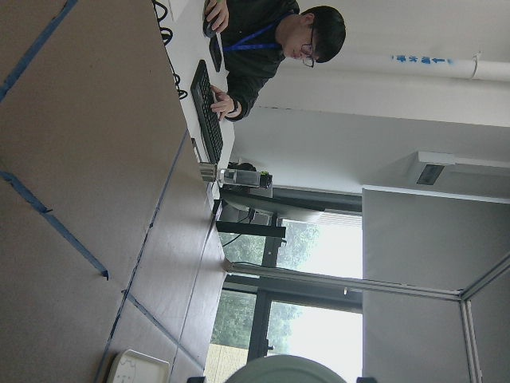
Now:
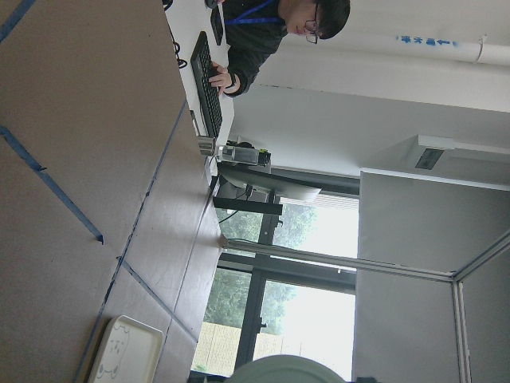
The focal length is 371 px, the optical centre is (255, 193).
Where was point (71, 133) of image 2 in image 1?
[76, 173]
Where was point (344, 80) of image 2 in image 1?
[342, 99]
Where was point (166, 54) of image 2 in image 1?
[167, 87]
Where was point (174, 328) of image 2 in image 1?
[181, 357]
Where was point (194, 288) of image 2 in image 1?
[199, 315]
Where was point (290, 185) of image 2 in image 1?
[292, 208]
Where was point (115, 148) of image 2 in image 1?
[119, 183]
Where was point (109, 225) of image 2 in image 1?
[114, 259]
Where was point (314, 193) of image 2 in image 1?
[316, 215]
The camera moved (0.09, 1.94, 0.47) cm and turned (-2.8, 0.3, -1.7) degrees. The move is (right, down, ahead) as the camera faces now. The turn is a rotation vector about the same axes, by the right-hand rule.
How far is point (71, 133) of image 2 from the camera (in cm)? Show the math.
In image 1: (76, 173)
Lens distortion: small
Without the rotation = (76, 173) rotated by (2.8, -0.3, 1.7) degrees = (74, 149)
Disparity in y = 149 − 133 = 16 px
Pixels from centre = 149 − 193 = -44 px
Depth = (focal length × move down − pixels from centre × move ahead) / disparity = (371 × 1.94 − (-44) × 0.47) / 16 = (719.74 − (-20.68)) / 16 = 740.42 / 16 = 46.3 cm
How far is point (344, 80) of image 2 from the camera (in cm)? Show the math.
In image 1: (342, 99)
Lens distortion: small
Without the rotation = (342, 99) rotated by (2.8, -0.3, 1.7) degrees = (344, 82)
Disparity in y = 82 − 80 = 2 px, too small to triangulate
Estimated depth ≈ 249.3 cm
